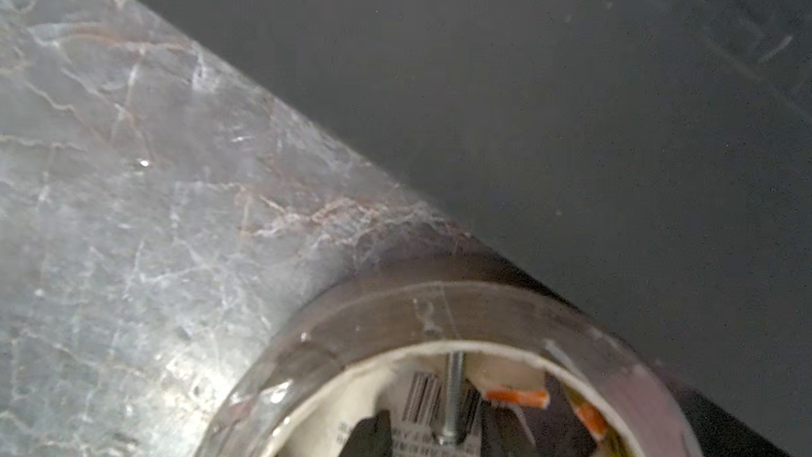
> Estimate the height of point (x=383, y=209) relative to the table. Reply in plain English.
Its height is 0.0 inches.
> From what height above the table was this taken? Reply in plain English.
The camera is at 3.9 inches.
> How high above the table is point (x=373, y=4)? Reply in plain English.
It's 0.8 inches up.
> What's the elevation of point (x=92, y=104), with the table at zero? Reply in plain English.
Its height is 0.0 inches.
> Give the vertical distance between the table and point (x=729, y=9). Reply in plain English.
It's 0.8 inches up.
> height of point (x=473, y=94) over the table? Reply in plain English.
Its height is 0.8 inches.
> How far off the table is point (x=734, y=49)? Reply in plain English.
It's 0.8 inches up.
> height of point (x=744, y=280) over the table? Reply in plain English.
Its height is 0.9 inches.
